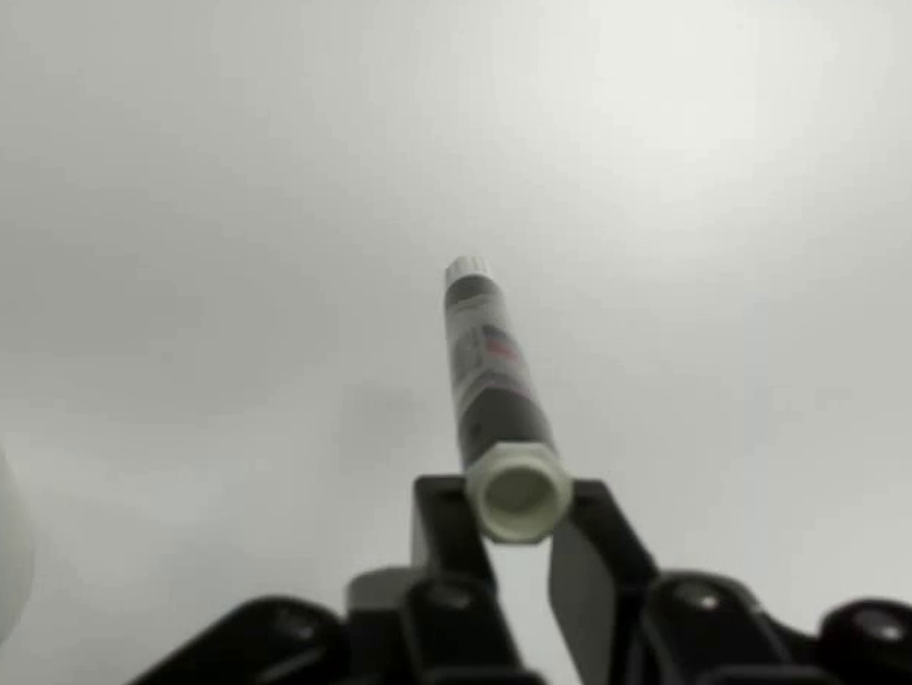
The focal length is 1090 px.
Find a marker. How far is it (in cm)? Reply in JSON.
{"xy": [511, 462], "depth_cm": 16.1}
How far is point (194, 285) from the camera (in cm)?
35.9
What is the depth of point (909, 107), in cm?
41.2
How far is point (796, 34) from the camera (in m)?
0.414
